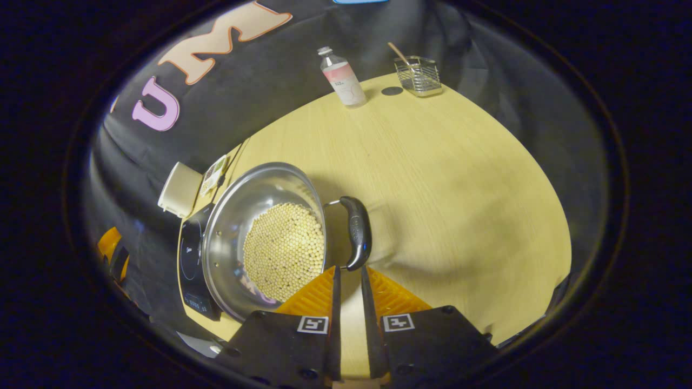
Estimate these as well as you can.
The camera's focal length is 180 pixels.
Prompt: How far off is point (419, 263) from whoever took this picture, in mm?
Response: about 171 millimetres

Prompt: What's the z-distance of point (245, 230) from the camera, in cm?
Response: about 29.0 centimetres

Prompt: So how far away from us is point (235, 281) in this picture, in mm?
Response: about 233 millimetres

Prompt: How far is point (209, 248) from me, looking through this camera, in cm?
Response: about 23.4 centimetres

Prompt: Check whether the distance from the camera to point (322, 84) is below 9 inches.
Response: no

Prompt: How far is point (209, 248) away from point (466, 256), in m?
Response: about 0.399 metres

